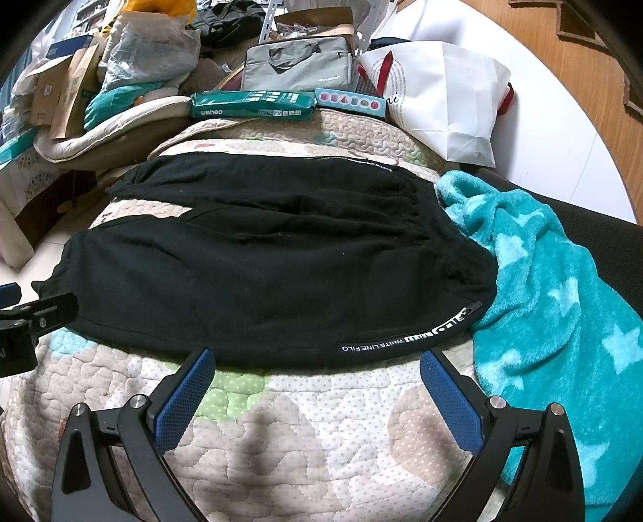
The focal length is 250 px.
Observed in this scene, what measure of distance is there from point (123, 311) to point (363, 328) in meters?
0.203

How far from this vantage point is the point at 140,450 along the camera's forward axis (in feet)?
0.134

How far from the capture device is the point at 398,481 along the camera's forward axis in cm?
11.1

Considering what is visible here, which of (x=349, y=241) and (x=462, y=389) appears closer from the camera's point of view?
(x=462, y=389)

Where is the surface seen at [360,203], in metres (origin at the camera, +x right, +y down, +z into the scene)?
(0.058, -0.099, 0.324)

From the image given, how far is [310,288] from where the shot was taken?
21.4cm

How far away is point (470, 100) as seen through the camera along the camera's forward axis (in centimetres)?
38.9

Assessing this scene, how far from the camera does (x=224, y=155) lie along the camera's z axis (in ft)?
1.169

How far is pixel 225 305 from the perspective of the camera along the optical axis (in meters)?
0.184

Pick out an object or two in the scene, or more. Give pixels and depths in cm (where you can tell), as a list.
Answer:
- white lettering [373, 344]: 18.8 cm
- teal star blanket [562, 305]

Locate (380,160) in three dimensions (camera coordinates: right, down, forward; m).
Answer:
(0.138, -0.257, 0.494)

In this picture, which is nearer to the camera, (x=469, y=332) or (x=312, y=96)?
(x=469, y=332)

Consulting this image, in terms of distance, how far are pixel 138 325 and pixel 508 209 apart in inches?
17.28

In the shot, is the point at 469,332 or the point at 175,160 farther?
the point at 175,160

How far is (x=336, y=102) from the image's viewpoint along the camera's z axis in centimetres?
57.5

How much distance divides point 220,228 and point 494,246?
312 mm

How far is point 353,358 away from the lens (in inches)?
6.88

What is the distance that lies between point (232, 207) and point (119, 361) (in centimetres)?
19.5
